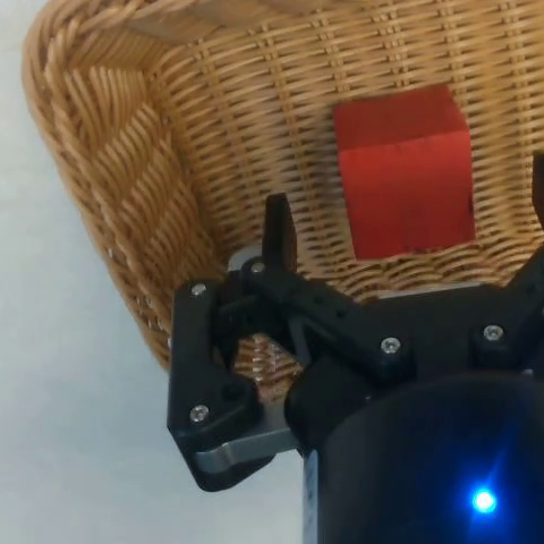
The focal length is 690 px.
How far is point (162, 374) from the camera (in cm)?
40.0
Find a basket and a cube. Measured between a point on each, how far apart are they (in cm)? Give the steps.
Basket: at (99, 147), depth ≈ 26.3 cm
Cube: at (402, 170), depth ≈ 26.0 cm
Gap across the image ≈ 11.5 cm
Depth gap = 26.3 − 26.0 = 0.3 cm
Distance = √(gap across the image² + depth gap²) = √(11.5² + 0.3²) = 11.5 cm
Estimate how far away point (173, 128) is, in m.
0.302
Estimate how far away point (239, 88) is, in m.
0.294
